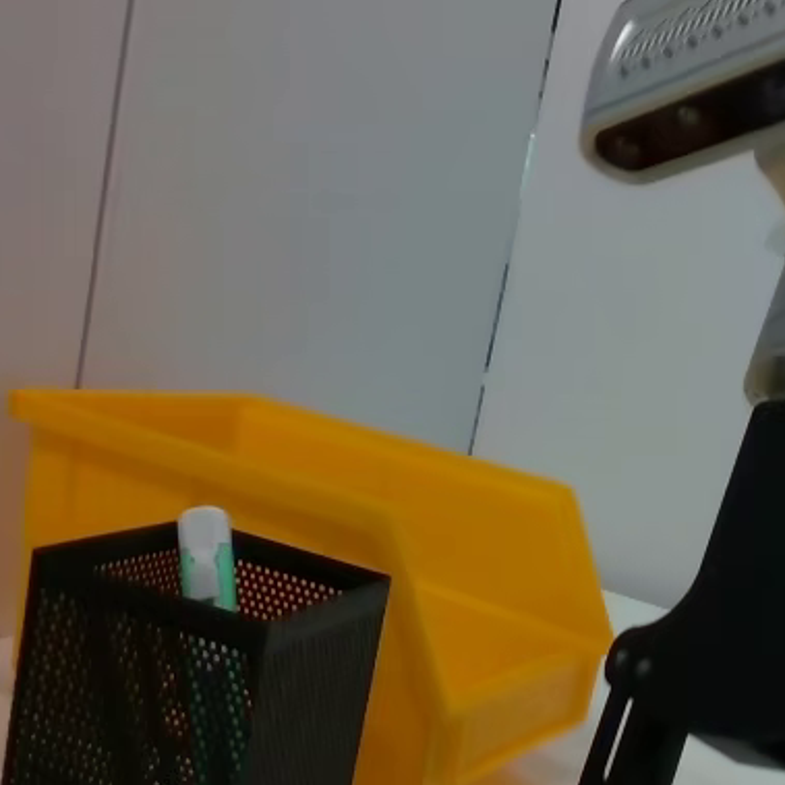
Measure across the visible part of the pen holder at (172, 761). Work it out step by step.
True size: about 9.5 cm
Edge pixels: (8, 729), (353, 778)
Size in the image = sqrt((353 - 8)^2 + (778 - 729)^2) = 348 px
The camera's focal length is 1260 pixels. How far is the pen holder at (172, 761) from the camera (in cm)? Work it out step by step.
Depth = focal length * true size / size in the image = 1260 * 9.5 / 348 = 34.4 cm
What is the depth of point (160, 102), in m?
0.569
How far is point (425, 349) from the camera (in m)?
0.836
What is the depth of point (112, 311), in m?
0.574
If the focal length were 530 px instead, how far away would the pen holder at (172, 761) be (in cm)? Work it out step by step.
Depth = focal length * true size / size in the image = 530 * 9.5 / 348 = 14.5 cm
